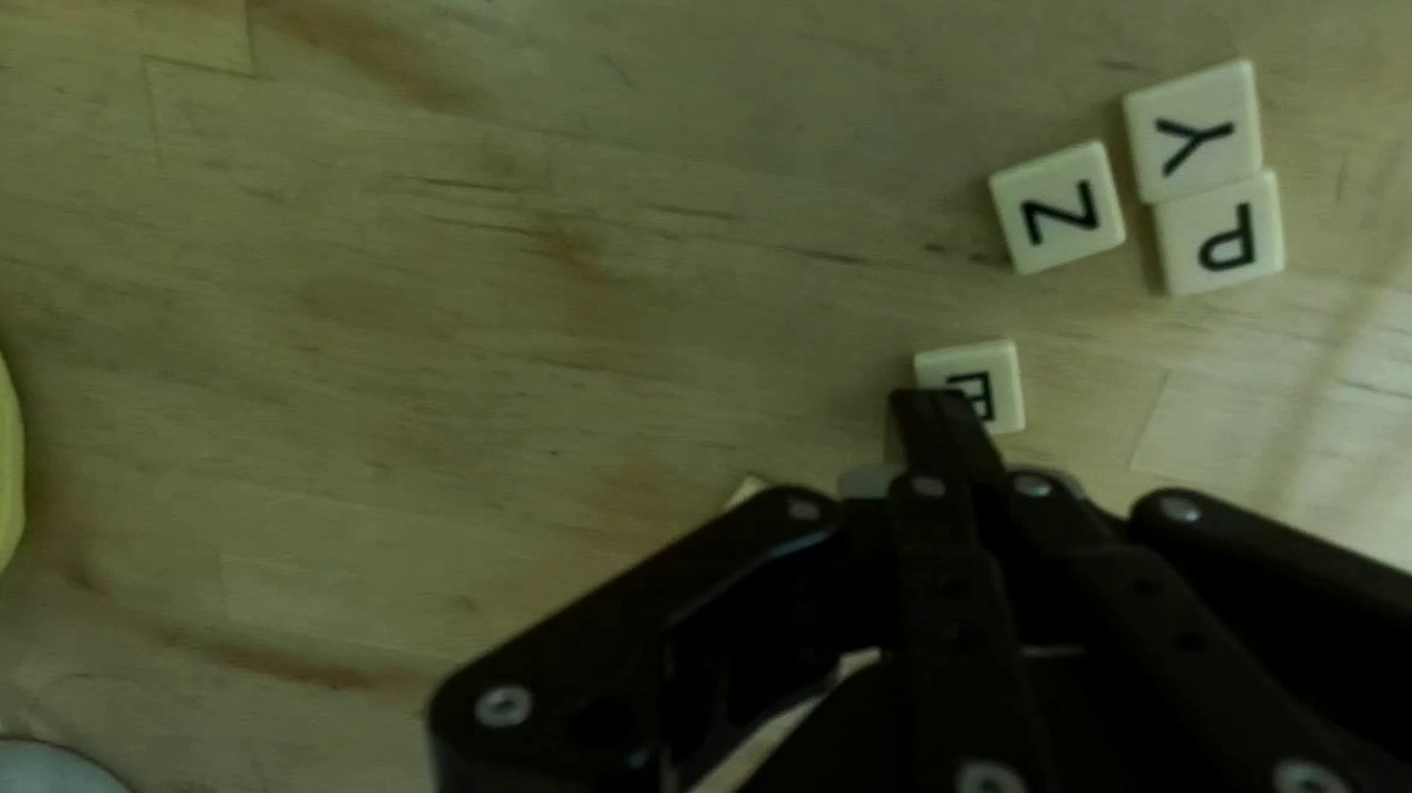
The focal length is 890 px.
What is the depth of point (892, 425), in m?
0.156
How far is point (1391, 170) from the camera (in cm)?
14.6
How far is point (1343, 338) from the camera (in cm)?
16.0
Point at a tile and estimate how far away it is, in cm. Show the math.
Location: (1055, 193)
Opposite edges: (1001, 226), (1116, 190)
Size in pixels = sqrt((1116 - 1001)^2 + (226 - 190)^2) = 121 px
Real size: about 1.9 cm
Distance = focal length * real size / size in pixels = 890 * 1.9 / 121 = 14.0 cm
